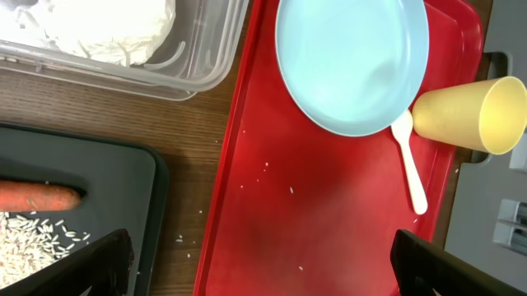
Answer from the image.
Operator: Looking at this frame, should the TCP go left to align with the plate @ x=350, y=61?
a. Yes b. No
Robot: b
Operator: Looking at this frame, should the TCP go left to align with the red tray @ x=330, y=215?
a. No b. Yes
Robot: a
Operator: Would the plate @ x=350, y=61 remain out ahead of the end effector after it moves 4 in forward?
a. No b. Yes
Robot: b
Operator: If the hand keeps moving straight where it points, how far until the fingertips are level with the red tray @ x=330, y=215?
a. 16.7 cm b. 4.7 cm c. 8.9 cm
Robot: a
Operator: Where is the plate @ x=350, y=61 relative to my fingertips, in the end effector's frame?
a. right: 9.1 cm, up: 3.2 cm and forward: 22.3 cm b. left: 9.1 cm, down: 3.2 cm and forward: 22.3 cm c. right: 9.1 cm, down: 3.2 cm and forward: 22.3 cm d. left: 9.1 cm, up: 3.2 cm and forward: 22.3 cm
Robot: a
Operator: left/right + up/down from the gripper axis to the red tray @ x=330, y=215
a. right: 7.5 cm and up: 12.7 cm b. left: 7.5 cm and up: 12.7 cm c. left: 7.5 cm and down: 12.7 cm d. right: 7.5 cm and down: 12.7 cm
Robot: d
